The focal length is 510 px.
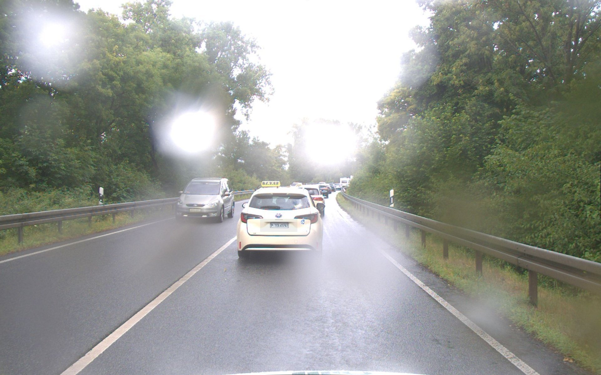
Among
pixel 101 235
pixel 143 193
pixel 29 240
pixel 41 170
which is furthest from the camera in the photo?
pixel 143 193

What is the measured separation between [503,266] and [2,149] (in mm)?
18232

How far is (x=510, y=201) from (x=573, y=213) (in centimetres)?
203

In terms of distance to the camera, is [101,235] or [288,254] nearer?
[288,254]

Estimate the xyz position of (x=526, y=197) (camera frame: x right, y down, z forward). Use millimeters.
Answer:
(4807, 275, 10965)

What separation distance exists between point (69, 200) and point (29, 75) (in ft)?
33.3

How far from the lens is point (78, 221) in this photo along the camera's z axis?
1822 cm

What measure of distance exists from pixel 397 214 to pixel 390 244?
2960mm

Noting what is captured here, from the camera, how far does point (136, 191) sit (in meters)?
26.3

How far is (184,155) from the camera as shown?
1346 inches

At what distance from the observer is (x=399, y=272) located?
9014mm

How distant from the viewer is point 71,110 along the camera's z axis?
2113cm

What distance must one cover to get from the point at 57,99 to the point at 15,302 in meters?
20.4

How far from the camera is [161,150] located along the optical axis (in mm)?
42337

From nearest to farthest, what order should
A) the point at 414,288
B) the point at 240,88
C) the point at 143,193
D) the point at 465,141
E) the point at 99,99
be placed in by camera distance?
the point at 414,288 → the point at 465,141 → the point at 99,99 → the point at 143,193 → the point at 240,88

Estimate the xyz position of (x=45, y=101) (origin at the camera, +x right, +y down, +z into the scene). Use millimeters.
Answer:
(-10474, -3212, 20399)

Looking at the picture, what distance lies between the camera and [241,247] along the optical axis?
9.67 m

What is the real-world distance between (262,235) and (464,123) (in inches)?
425

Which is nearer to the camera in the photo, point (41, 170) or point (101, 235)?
point (101, 235)

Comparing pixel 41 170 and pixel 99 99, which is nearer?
pixel 41 170

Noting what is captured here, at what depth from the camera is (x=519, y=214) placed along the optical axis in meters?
10.9

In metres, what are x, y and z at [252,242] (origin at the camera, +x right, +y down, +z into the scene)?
(-0.99, 1.04, 9.44)

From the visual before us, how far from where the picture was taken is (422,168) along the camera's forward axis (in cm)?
1767
